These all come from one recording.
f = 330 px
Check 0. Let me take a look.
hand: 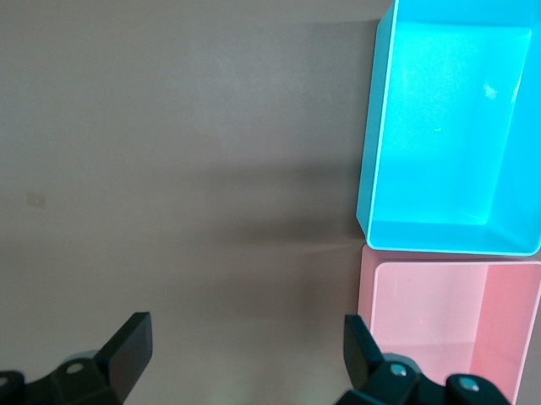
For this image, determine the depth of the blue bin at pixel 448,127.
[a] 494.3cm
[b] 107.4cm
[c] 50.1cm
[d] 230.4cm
[c] 50.1cm
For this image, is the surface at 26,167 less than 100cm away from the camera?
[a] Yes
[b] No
[a] Yes
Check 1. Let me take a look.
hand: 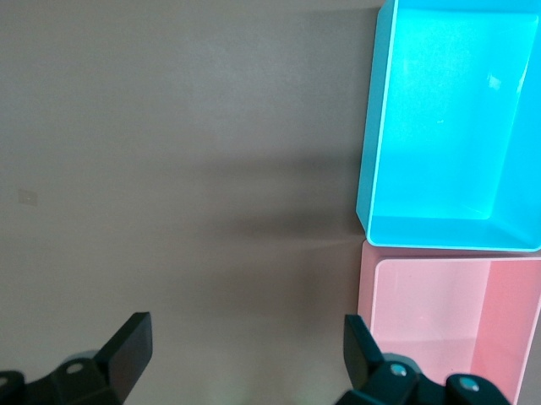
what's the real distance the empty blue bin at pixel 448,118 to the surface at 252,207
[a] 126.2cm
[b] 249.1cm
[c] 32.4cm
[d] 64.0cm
[c] 32.4cm
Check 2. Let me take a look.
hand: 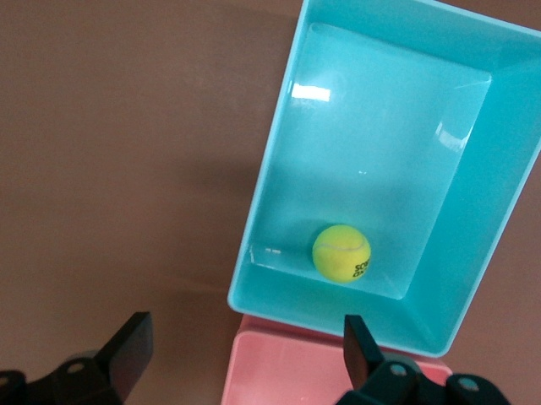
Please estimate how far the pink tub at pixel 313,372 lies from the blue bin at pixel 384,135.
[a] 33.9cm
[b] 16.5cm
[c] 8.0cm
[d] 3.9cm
[a] 33.9cm
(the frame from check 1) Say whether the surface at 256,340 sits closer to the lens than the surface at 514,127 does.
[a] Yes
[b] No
[b] No
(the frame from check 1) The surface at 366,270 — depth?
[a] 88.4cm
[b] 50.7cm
[b] 50.7cm
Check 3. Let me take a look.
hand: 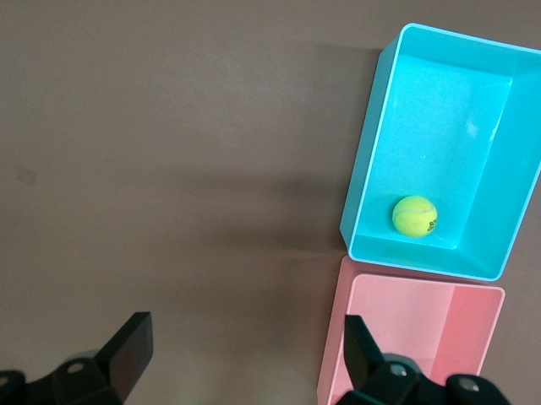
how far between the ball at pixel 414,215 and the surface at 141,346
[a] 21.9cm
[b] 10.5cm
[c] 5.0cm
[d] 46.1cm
[d] 46.1cm
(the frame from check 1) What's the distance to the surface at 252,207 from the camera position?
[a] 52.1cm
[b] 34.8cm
[a] 52.1cm
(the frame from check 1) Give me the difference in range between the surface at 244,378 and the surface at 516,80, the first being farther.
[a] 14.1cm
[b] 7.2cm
[a] 14.1cm
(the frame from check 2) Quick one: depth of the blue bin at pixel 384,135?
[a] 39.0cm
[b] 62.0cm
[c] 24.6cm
[a] 39.0cm
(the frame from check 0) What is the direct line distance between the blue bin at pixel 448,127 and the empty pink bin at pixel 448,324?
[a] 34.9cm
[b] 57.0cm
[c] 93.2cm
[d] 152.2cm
[a] 34.9cm
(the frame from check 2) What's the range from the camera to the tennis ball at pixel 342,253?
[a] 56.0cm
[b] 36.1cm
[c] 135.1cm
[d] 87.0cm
[b] 36.1cm
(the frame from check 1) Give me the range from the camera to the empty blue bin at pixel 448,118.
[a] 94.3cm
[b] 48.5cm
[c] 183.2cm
[b] 48.5cm
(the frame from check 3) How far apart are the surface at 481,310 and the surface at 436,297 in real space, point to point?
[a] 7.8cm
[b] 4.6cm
[a] 7.8cm
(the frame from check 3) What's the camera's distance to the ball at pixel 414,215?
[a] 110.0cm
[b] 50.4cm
[b] 50.4cm
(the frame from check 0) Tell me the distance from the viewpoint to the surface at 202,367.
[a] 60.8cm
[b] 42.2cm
[a] 60.8cm
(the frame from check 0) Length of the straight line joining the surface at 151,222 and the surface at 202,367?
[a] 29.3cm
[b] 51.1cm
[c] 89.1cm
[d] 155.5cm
[a] 29.3cm
